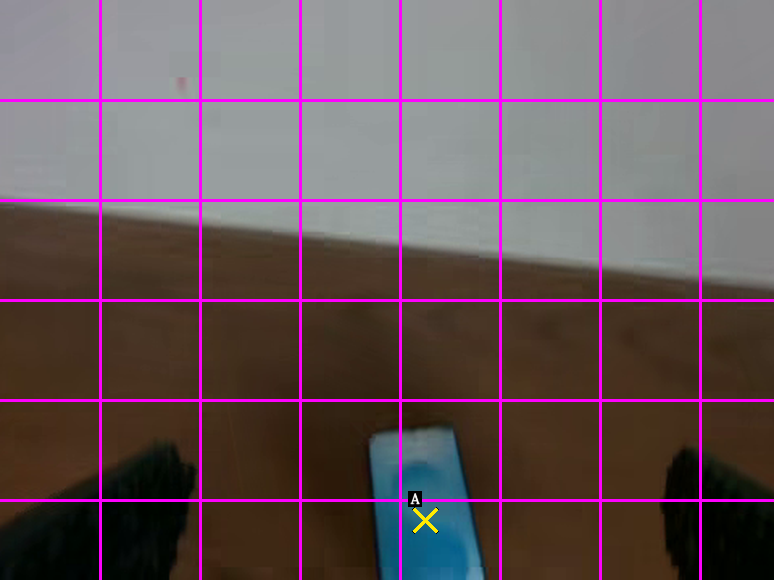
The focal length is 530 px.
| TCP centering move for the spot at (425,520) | 0.2 inches to the left, then 10.1 inches down. |
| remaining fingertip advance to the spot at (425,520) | 8.1 inches. |
